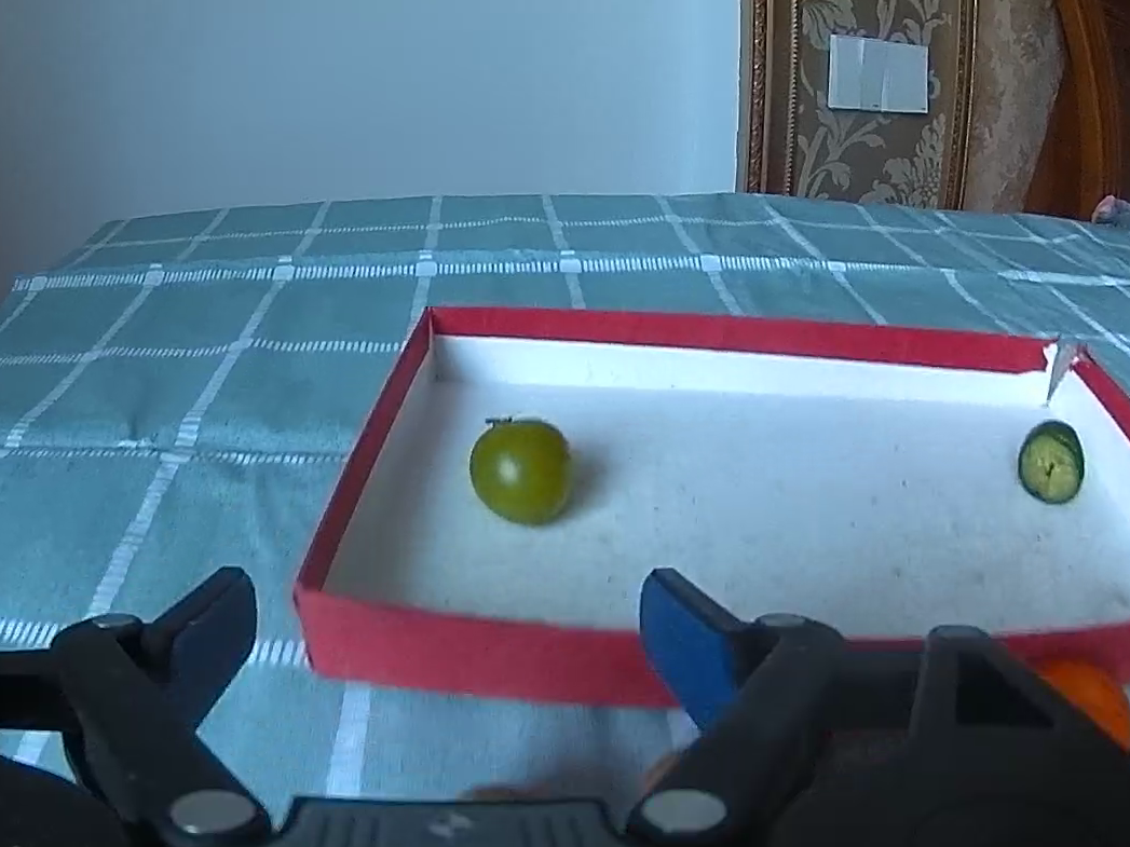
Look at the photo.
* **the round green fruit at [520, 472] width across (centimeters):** 3
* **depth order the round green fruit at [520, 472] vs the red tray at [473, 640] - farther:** round green fruit
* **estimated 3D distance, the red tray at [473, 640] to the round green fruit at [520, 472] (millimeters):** 77
